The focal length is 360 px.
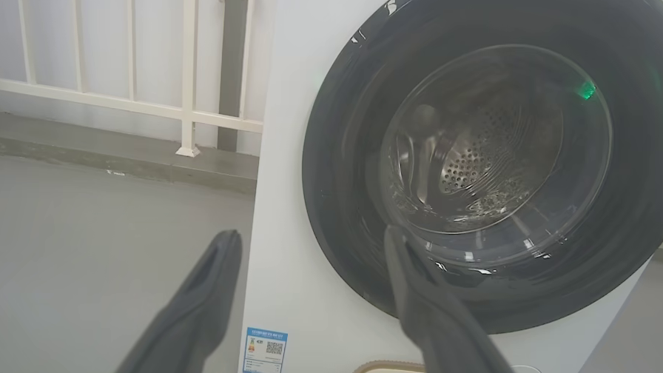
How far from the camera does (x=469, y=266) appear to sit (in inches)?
21.15

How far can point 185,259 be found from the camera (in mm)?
873

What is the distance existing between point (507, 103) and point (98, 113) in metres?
1.361

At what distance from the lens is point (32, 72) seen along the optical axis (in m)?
1.127

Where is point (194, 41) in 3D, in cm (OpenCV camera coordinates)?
(-41.9, -44.0, 108.2)

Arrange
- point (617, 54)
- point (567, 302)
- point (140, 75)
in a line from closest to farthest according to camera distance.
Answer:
1. point (617, 54)
2. point (567, 302)
3. point (140, 75)

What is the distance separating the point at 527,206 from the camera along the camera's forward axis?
535 mm

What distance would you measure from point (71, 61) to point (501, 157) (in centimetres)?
131.5

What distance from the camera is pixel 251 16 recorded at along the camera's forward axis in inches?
44.21

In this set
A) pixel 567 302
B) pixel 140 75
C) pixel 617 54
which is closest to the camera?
pixel 617 54

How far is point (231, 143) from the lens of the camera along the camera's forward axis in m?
1.310

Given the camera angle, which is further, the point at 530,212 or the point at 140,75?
the point at 140,75

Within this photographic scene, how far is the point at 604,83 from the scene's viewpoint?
412 millimetres

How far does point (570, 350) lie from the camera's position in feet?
2.011

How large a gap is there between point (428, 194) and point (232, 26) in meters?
0.898

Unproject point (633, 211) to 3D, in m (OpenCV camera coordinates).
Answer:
(0.377, 0.031, 0.459)

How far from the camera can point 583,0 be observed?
36.1cm

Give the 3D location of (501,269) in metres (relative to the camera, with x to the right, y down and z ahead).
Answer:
(0.237, 0.117, 0.524)

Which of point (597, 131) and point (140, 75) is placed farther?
point (140, 75)

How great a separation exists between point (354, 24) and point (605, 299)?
1.831 ft

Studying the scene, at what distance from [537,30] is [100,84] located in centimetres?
129.4

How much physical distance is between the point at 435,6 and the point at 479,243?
34.8cm

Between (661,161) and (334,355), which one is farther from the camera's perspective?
(334,355)
